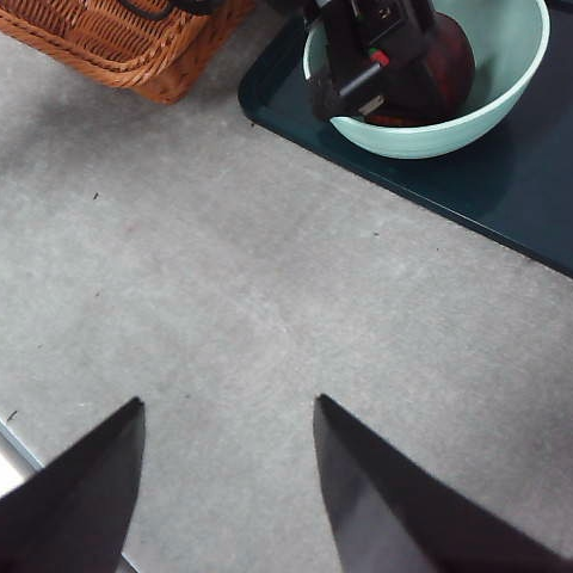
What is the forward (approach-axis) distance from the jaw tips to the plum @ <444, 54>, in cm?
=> 18.7 cm ahead.
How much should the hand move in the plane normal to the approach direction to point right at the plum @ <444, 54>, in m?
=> Move 0.107 m right and 0.082 m up.
